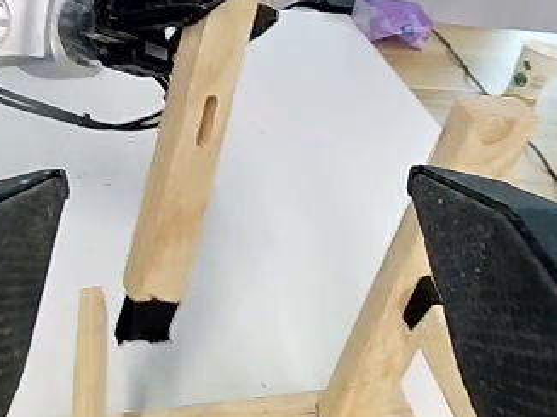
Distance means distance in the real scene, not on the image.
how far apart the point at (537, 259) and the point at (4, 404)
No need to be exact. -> 8 centimeters
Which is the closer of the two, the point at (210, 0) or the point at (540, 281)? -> the point at (540, 281)
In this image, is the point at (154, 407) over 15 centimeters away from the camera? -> yes
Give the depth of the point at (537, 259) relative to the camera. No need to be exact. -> 7 centimeters
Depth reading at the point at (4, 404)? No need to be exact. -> 8 centimeters
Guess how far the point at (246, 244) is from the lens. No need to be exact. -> 49 centimeters
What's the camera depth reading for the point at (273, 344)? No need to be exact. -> 42 centimeters
